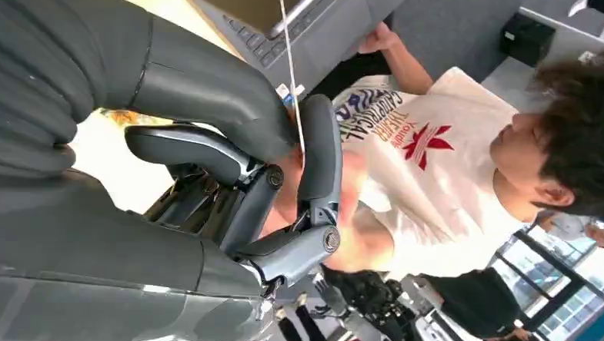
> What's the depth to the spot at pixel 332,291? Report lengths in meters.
About 1.816 meters
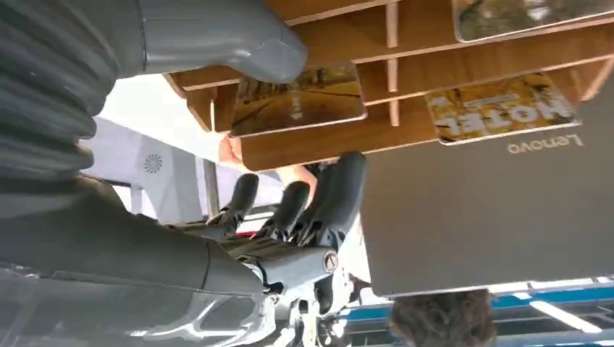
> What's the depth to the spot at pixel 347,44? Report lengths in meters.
About 0.130 meters
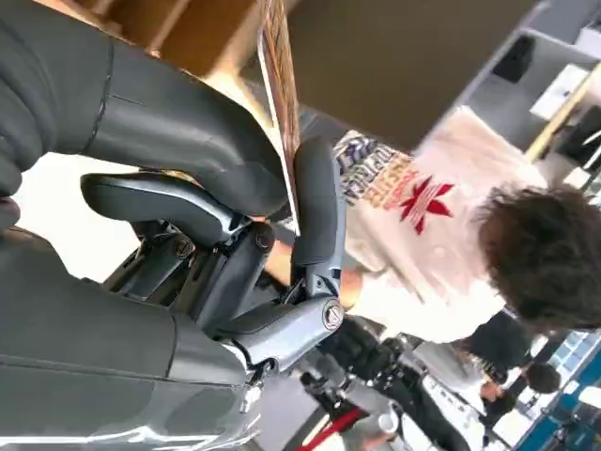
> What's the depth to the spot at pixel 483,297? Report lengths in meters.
About 0.771 meters
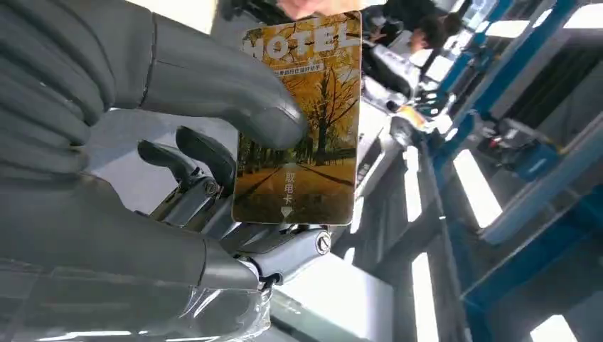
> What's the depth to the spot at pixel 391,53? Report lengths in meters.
About 2.033 meters
